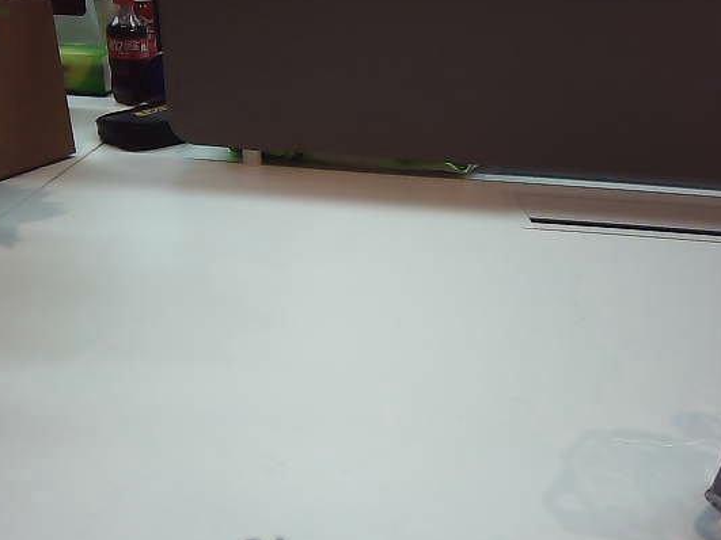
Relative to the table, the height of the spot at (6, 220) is 0.0 cm.
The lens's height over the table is 23.2 cm.
